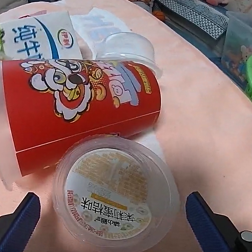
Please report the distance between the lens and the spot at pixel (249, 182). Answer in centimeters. 15.2 cm.
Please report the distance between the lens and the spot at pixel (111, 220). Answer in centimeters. 9.8 cm.
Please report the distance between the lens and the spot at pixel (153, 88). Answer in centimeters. 14.6 cm.
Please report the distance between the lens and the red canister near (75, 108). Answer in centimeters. 11.1 cm.
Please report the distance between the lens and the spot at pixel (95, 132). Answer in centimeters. 12.1 cm.
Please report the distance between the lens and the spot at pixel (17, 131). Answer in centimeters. 9.4 cm.
